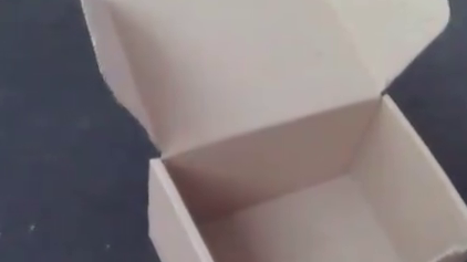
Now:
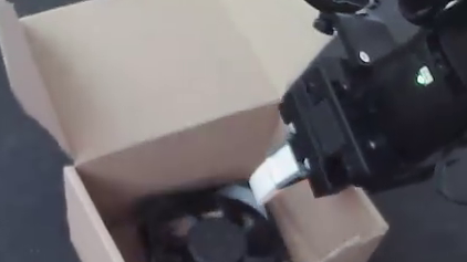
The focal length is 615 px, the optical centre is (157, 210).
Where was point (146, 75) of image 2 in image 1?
[241, 62]
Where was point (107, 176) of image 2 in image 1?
[197, 170]
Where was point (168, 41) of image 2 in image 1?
[263, 27]
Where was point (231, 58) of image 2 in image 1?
[329, 49]
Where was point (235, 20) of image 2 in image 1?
[331, 10]
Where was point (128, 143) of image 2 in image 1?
[222, 135]
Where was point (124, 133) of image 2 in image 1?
[217, 123]
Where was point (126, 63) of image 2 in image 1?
[219, 48]
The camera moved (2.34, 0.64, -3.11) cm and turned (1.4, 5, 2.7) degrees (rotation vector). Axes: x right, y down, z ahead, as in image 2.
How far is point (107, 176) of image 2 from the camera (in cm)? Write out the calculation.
Match in image 1: (197, 170)
Lens distortion: small
With the camera's turn undone = (197, 170) rotated by (-1.4, -5, -2.7) degrees = (142, 185)
Parallax in x = 142 - 107 = 35 px
Pixels from centre = 142 - 157 = -15 px
Depth = (focal length × move right - pixels from centre × move ahead) / parallax = (615 × 2.34 - (-15) × (-3.11)) / 35 = (1439.1 - 46.65) / 35 = 1392.45 / 35 = 39.8 cm
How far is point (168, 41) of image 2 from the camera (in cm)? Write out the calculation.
Match in image 1: (263, 27)
Lens distortion: too large to triangulate
Estimated depth ≈ 42.6 cm
